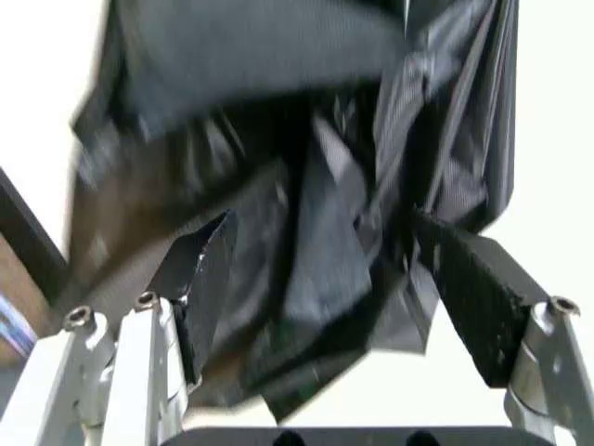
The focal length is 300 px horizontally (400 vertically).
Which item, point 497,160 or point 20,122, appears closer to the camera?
point 497,160

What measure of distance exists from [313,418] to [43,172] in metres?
0.382

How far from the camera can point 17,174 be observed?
0.360m

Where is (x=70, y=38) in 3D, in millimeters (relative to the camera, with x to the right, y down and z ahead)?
(-233, -147, 312)

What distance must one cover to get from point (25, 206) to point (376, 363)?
437 millimetres

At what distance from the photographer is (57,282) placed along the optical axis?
0.379 metres

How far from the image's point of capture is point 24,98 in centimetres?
33.7

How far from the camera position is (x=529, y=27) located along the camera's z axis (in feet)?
0.759

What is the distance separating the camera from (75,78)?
1.048 feet

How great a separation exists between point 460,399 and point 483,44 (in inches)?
9.72

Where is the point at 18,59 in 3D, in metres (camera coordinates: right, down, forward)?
(-0.303, -0.137, 0.329)

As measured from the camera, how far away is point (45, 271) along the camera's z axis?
0.377 m

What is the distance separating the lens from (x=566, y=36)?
22.9 cm

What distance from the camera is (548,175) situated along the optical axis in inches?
9.78

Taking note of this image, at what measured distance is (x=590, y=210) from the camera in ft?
0.811

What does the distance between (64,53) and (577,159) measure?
488 millimetres

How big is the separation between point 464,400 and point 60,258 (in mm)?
479

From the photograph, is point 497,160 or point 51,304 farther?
point 51,304

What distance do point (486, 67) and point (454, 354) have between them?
0.199 m

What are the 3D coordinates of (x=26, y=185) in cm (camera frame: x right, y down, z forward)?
(-32.3, -3.7, 36.1)

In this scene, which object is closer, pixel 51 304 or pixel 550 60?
pixel 550 60
